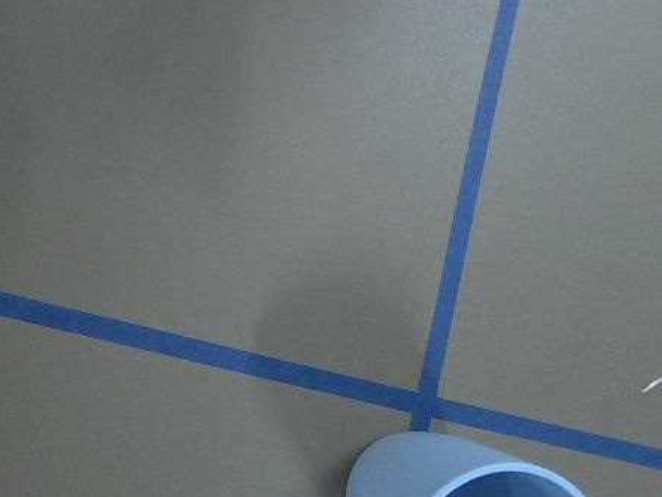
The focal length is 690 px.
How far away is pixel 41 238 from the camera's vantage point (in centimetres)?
29.9

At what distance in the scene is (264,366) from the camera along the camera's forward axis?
0.319 metres

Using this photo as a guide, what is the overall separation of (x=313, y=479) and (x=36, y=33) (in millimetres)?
237

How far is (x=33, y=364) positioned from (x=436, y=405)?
0.185 meters

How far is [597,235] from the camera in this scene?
1.183ft

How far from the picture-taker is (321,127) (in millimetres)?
330

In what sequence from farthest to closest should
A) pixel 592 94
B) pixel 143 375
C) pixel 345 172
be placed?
pixel 592 94, pixel 345 172, pixel 143 375

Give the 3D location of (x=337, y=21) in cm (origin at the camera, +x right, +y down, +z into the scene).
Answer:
(0.3, -11.0, 33.4)

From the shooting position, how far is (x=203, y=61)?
31.8cm

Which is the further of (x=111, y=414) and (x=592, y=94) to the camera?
(x=592, y=94)

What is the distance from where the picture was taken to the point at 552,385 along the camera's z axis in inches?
13.83

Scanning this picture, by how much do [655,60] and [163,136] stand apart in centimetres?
26.2

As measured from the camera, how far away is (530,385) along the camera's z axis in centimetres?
34.9

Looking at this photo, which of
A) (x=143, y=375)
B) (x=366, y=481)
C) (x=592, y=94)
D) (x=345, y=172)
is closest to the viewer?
(x=366, y=481)

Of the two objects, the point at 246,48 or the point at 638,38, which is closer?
the point at 246,48

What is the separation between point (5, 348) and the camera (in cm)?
29.4

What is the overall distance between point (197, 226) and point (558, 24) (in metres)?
0.213

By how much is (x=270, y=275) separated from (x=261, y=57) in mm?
103

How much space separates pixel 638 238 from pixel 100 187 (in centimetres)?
27.1

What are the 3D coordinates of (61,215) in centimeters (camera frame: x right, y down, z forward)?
(-11.8, -1.4, 30.2)

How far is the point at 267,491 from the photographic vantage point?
0.317 metres

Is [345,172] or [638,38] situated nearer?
[345,172]

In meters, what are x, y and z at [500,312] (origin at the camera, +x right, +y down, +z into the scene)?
(0.084, 0.032, 0.347)
